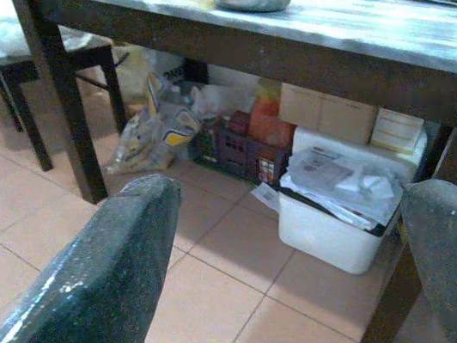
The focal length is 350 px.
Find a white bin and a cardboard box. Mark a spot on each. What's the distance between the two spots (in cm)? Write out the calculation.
White bin: pixel (308, 229), depth: about 95.5 cm
Cardboard box: pixel (339, 118), depth: about 100.5 cm
Difference across the image: about 32.7 cm
Depth difference = 100.5 - 95.5 = 5.0 cm
Total distance = sqrt(difference across the image^2 + depth difference^2) = sqrt(32.7^2 + 5.0^2) = 33.1 cm
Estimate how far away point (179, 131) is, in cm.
120.3
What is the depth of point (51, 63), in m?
0.884
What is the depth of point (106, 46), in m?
1.262
